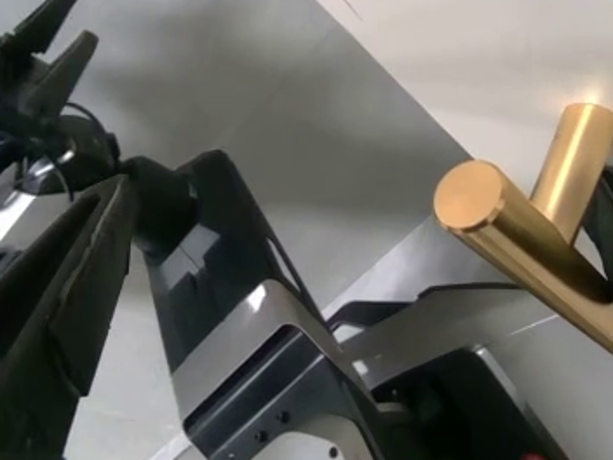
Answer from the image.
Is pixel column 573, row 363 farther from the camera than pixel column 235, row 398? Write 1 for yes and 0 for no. 1
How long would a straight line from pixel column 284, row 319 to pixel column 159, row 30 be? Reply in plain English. I get 360 millimeters.
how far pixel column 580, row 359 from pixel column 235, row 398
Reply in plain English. About 432 millimeters.
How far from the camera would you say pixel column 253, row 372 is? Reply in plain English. 624 millimeters.
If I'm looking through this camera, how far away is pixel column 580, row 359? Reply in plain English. Close to 719 millimeters.
